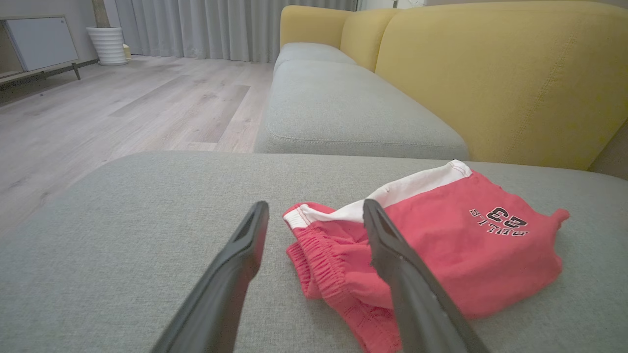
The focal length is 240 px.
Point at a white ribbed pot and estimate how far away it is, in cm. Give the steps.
Location: (108, 39)
Edges: (95, 47), (123, 42)
Span in pixels = √((123 − 95)² + (47 − 42)²) = 28 px
True span ≈ 28.6 cm
Depth = focal length × true span ÷ span in pixels = 240 × 28.6 ÷ 28 = 245.1 cm
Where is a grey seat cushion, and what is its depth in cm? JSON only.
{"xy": [105, 258], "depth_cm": 21.0}
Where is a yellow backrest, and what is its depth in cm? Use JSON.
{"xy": [513, 66], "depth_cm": 54.7}
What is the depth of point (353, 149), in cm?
56.9
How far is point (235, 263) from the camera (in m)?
0.072
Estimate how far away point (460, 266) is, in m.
0.173
